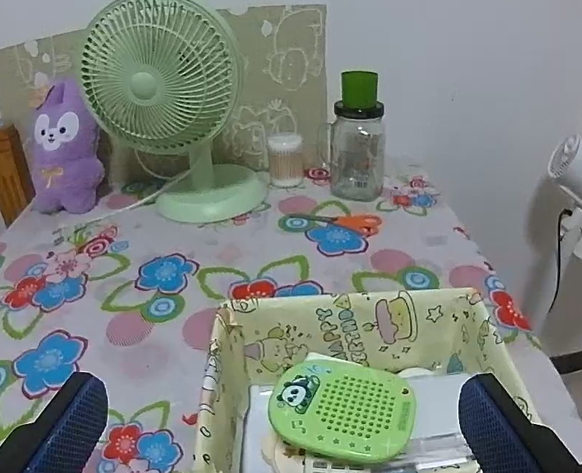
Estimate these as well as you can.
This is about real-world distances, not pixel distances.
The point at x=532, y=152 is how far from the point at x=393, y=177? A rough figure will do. 13 inches
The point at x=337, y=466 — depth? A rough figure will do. 11 inches
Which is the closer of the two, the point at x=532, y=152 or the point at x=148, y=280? The point at x=148, y=280
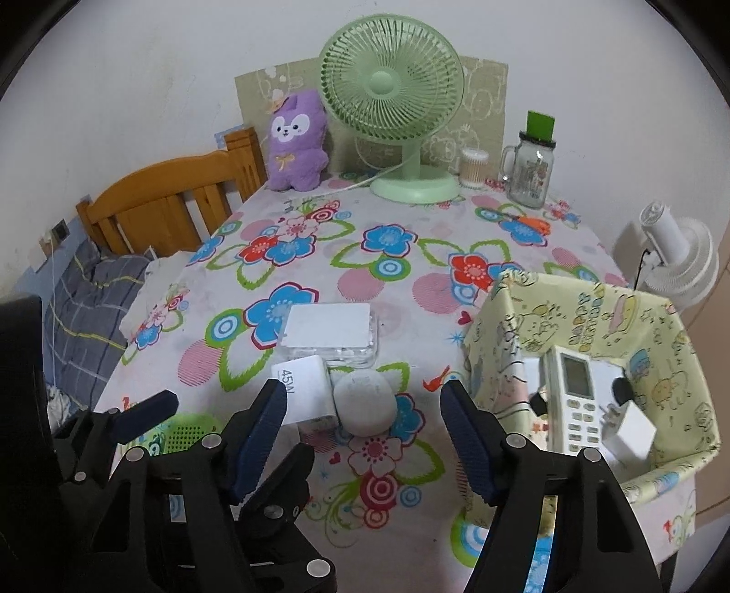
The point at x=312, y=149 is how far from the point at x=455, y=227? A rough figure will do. 13 inches
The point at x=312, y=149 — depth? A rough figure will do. 19 inches
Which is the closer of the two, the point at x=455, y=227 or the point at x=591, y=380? The point at x=591, y=380
